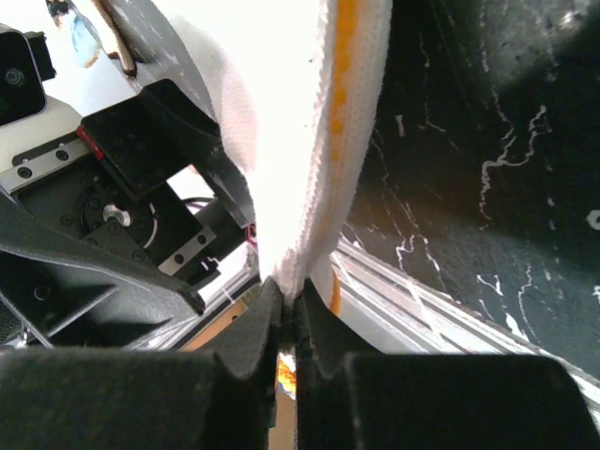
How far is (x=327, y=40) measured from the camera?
2.95 inches

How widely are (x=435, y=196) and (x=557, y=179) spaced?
0.04 meters

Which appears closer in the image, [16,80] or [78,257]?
[78,257]

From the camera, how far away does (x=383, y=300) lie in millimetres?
268

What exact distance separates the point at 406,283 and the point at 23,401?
0.19 metres

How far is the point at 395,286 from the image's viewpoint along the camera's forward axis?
8.91 inches

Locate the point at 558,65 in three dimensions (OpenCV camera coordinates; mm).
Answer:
(44, -27, 67)

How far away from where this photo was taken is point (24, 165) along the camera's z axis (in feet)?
0.61

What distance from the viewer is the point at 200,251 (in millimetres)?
237

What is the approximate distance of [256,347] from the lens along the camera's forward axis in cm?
7.8

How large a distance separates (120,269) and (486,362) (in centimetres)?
13.0

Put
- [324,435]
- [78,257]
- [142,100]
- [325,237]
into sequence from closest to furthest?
[324,435]
[325,237]
[78,257]
[142,100]

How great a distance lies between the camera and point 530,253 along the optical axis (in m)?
0.11

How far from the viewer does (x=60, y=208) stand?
0.646 ft

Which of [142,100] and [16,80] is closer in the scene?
[16,80]

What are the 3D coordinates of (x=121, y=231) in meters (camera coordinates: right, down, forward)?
(-0.091, 0.003, 0.200)

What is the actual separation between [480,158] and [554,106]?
0.03m

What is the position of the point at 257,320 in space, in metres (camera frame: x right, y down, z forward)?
(-0.010, 0.023, 0.095)

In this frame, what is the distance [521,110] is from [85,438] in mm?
88

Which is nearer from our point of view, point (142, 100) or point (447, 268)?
point (447, 268)

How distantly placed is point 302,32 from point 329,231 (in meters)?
0.05

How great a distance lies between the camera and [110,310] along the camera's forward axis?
0.16m

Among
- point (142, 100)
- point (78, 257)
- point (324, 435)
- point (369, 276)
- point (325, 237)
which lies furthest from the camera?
point (369, 276)
